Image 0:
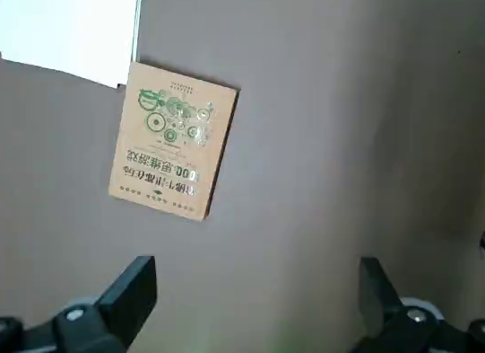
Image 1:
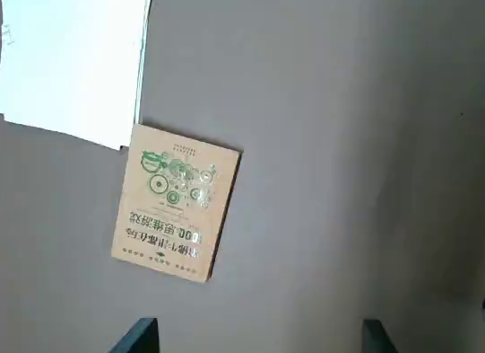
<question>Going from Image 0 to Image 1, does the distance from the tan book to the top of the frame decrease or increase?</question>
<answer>increase</answer>
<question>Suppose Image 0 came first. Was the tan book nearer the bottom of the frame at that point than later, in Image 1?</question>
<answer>no</answer>
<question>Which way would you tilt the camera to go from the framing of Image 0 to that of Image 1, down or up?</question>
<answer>up</answer>
